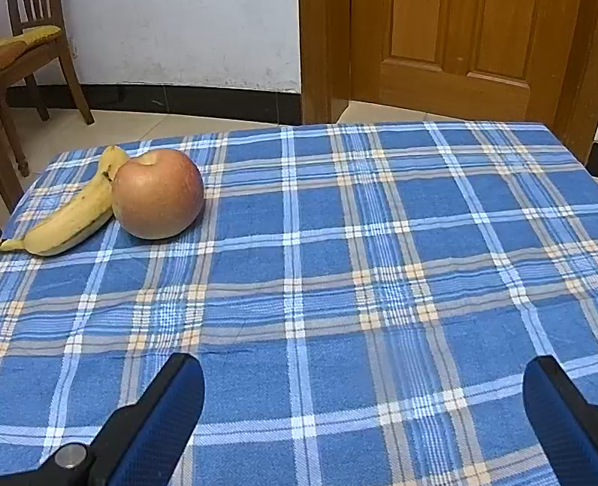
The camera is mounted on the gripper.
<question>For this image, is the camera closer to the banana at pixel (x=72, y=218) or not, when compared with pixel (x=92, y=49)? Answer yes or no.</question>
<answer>yes</answer>
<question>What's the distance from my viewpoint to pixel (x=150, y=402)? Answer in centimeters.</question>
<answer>9.0 cm</answer>
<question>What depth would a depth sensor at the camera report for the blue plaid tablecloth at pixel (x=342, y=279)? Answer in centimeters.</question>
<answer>30.9 cm</answer>
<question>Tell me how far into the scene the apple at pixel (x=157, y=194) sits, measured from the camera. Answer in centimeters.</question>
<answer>31.4 cm</answer>
